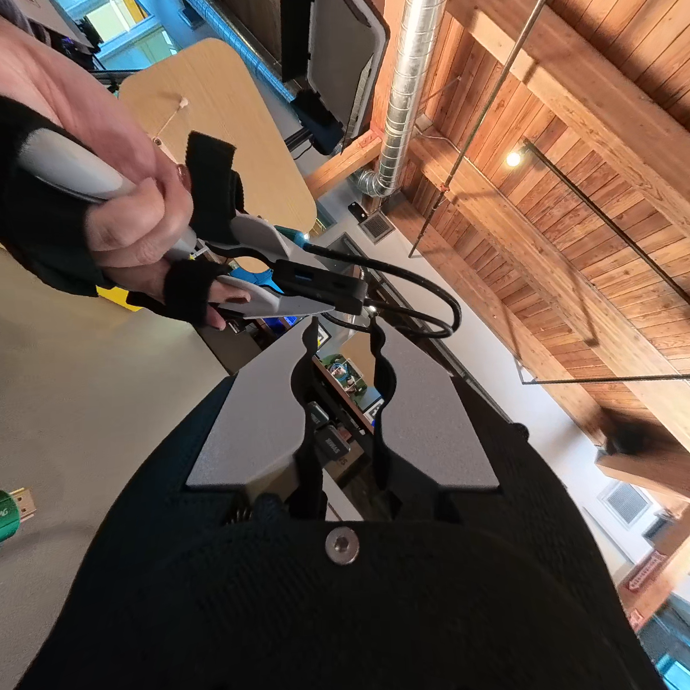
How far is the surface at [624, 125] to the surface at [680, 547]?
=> Somewhere around 11.2 feet.
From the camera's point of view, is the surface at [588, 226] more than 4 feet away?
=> yes
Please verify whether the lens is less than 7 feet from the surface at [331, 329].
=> no
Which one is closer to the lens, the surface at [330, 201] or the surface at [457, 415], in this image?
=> Should be the surface at [457, 415].
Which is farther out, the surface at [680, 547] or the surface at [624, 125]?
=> The surface at [680, 547].
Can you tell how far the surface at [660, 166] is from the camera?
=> That's 5.6 feet.
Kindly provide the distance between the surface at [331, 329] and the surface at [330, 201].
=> I'd say 6.4 feet.
